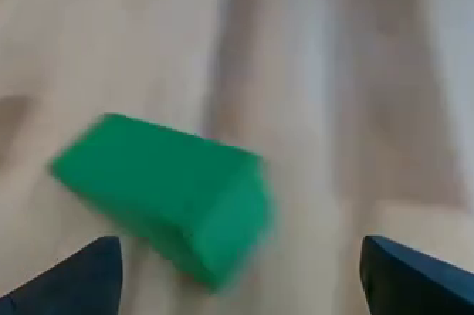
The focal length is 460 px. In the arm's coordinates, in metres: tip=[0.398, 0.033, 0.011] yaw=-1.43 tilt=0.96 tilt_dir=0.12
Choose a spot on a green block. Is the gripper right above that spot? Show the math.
Green block: at (168, 180)
Going straight down, the gripper lands at: (239, 286)
Gap right in the image ≈ -0.019 m
Gap up in the image ≈ 0.020 m
Image right, in the arm's axes = (cos(yaw), sin(yaw)) = (cos(-1.43), sin(-1.43)) = (0.140, -0.990)
Image up, in the arm's axes = (-sin(yaw), cos(yaw)) = (0.990, 0.140)
Move = gap right × image right + gap up × image up = -0.019 × (0.140, -0.990) + 0.020 × (0.990, 0.140) = (0.017, 0.022) m
Target = tip + move = (0.398, 0.033) + (0.017, 0.022) = (0.415, 0.055) m
Distance to move = √(0.017² + 0.022²) = 0.028 m
Lined up (within 0.02 m)? 0.028 ≥ 0.02, so no
